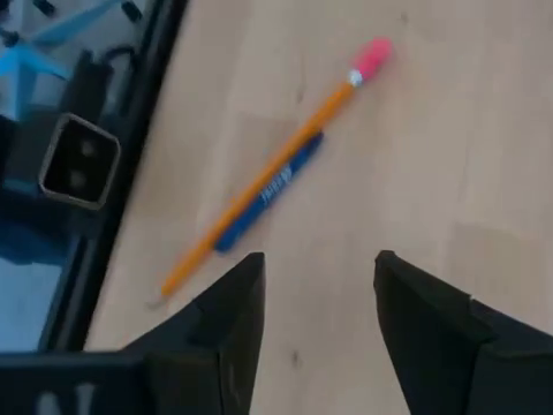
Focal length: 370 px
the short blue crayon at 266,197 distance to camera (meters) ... 0.21
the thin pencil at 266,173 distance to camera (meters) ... 0.21
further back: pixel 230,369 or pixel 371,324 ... pixel 371,324
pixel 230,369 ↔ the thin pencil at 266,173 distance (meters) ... 0.16
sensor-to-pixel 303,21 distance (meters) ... 0.23
